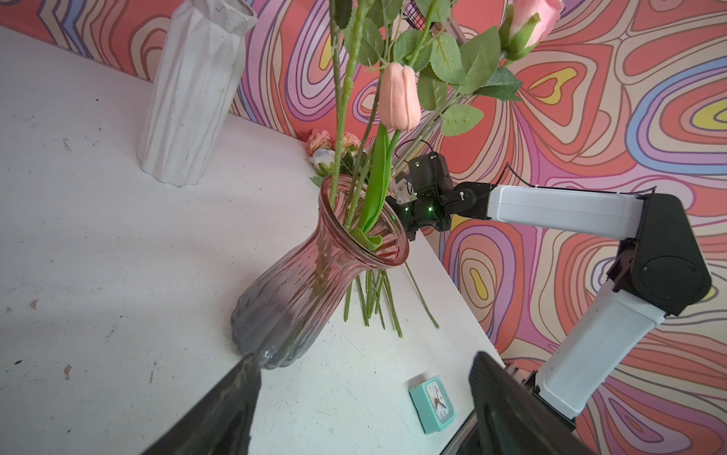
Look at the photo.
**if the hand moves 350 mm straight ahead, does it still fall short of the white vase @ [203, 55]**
No.

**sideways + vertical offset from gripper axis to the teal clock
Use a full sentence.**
The planar move that aligns the end effector with the teal clock is 106 mm to the right and 326 mm down.

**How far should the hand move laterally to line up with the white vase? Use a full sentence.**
The left/right gap between the gripper fingers and the white vase measures 174 mm to the left.

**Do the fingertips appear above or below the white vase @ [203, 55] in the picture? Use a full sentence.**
The fingertips appear below the white vase @ [203, 55] in the picture.

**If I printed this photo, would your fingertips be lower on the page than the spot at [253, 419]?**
No.

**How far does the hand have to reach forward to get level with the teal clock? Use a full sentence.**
For the fingertips to be even with the teal clock, the arm must advance 185 mm.

